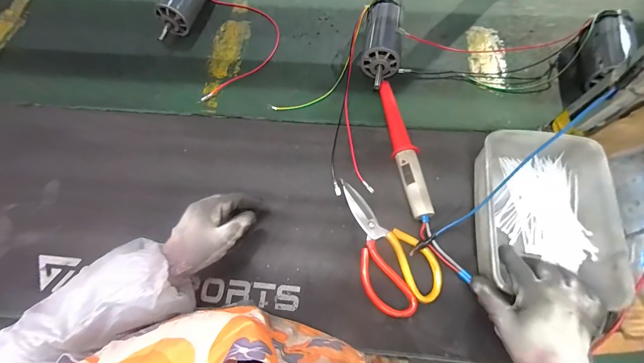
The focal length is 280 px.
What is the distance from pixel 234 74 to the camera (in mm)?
561

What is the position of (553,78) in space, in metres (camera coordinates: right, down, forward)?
(0.435, -0.194, 0.529)

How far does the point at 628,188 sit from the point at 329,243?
0.454 meters

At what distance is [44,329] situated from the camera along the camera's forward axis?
0.244 meters

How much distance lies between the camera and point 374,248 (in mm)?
404

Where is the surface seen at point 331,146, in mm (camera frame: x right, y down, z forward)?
(16, -58, 469)

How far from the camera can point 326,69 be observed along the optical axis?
1.846 feet

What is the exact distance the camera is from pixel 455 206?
0.435 metres

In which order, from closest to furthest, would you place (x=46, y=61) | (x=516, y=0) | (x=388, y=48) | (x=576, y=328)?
(x=576, y=328) < (x=388, y=48) < (x=516, y=0) < (x=46, y=61)

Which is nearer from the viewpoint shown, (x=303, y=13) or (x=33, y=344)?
(x=33, y=344)

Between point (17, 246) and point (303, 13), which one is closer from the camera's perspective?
point (17, 246)

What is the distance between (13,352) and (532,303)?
48.0cm

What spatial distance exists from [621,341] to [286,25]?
74.4cm

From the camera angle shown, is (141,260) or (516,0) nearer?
(141,260)

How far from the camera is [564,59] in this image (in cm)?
54.7

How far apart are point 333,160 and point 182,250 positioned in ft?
0.834

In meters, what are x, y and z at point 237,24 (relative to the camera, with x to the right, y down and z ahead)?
(-0.184, -0.341, 0.612)

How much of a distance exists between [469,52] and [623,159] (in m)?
0.307

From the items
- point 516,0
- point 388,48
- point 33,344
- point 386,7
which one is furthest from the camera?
point 516,0

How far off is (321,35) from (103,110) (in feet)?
1.440

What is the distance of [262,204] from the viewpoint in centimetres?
40.1

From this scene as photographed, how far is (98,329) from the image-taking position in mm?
260

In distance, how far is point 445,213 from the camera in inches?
17.00
